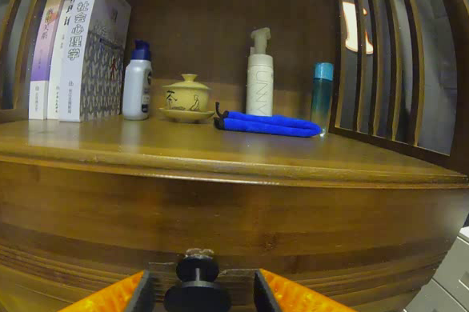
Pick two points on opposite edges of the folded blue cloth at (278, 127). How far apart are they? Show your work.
Physical size ≈ 14.1 cm
Edges: (218, 115), (317, 135)
Size in the image = √((317 - 218)² + (135 - 115)²) = 101 px
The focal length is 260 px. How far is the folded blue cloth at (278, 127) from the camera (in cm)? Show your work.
Distance = focal length × physical size / size in the image = 260 × 14.1 / 101 = 36.3 cm
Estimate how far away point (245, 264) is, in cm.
16.1
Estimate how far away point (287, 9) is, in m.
0.43
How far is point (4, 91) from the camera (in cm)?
26.1
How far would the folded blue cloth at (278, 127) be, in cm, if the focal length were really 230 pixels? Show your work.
Distance = focal length × physical size / size in the image = 230 × 14.1 / 101 = 32.1 cm
